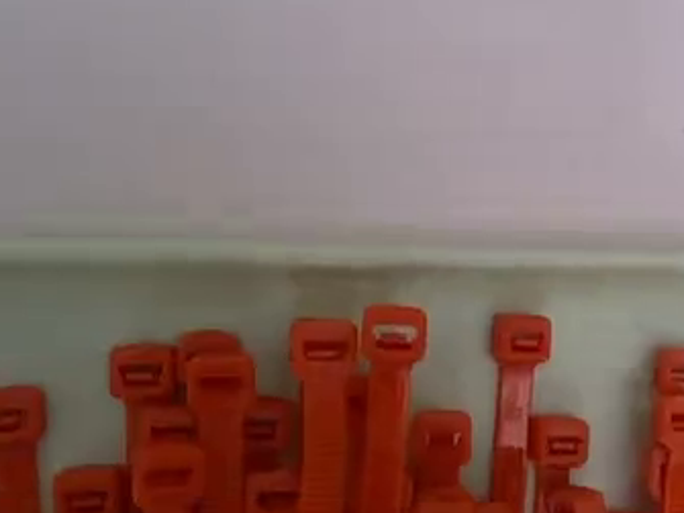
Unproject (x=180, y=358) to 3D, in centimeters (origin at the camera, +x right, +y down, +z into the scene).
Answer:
(-2.4, 1.5, 12.4)

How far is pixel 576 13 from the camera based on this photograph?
0.144 meters

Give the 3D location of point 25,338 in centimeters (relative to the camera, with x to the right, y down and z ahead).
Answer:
(-4.6, 1.2, 12.6)

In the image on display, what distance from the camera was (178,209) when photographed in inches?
5.26

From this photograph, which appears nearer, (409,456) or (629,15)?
(409,456)

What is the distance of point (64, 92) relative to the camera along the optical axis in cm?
13.5

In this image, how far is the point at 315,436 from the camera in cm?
11.6

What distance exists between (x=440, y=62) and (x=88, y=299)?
7.0 centimetres

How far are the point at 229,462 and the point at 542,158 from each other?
73mm

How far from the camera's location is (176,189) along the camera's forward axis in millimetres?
134

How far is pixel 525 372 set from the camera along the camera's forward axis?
131 mm

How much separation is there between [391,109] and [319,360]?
47 mm

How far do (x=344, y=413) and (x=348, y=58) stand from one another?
0.061 m

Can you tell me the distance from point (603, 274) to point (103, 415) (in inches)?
3.32

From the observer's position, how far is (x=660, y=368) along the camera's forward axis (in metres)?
0.131

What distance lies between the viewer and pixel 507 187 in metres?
0.138

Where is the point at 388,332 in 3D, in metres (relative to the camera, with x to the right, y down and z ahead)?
(0.007, 0.011, 0.116)

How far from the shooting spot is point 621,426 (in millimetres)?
131
